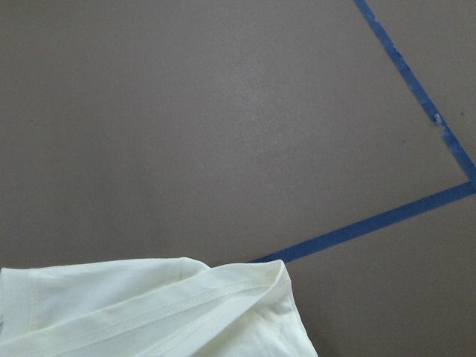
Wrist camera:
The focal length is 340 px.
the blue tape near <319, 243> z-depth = 25.1 cm.
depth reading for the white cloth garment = 23.9 cm.
